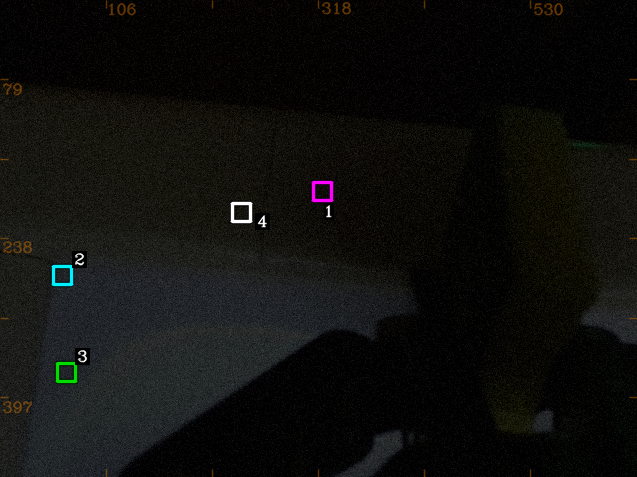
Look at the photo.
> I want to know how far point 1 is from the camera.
~0.178 m
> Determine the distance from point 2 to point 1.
~0.099 m
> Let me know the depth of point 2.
~0.202 m
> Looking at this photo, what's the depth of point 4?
~0.177 m
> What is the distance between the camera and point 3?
~0.202 m
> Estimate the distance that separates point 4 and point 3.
~0.089 m
